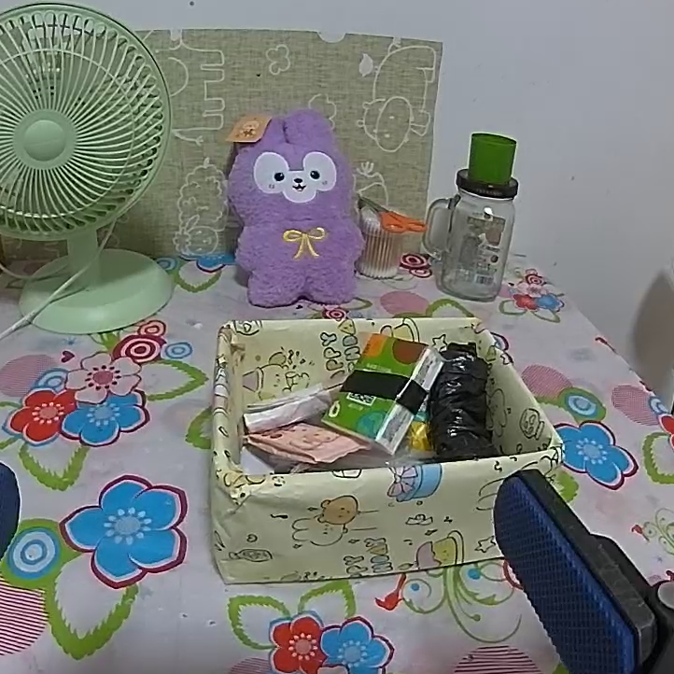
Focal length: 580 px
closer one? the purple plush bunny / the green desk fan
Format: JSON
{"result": "green desk fan"}

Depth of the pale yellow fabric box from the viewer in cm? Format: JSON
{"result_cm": 28.5}

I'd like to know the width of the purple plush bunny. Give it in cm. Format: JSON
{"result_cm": 12.5}

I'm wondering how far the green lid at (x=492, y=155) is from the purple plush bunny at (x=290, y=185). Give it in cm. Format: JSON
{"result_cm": 22.4}

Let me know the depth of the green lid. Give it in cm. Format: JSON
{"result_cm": 57.0}

